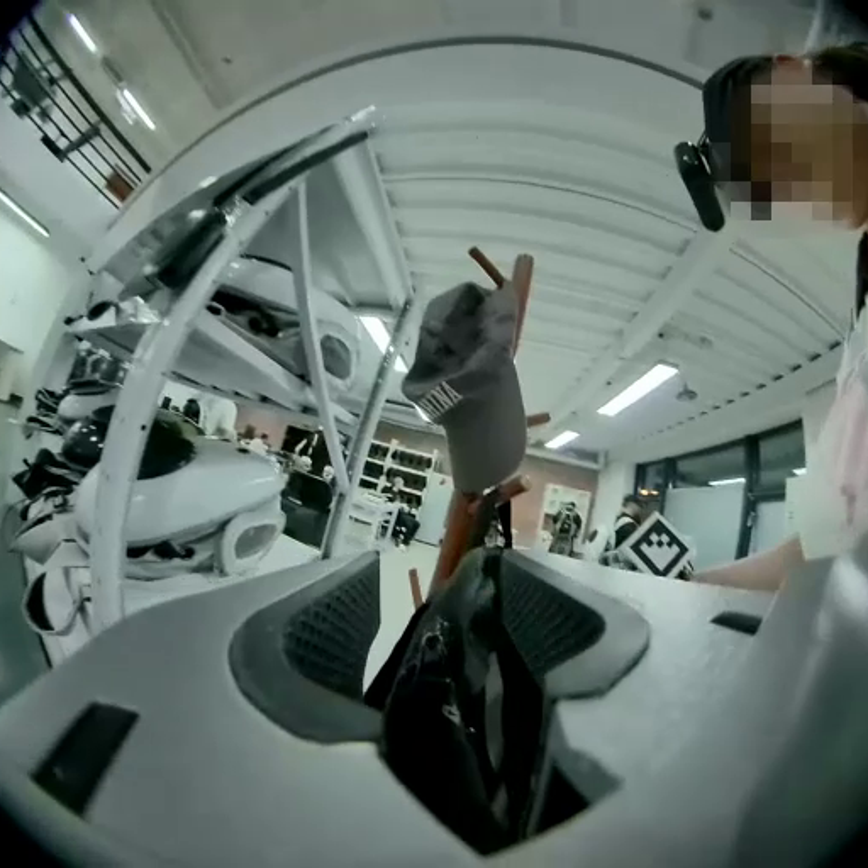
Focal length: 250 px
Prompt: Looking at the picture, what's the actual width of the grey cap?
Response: Something like 0.125 m.

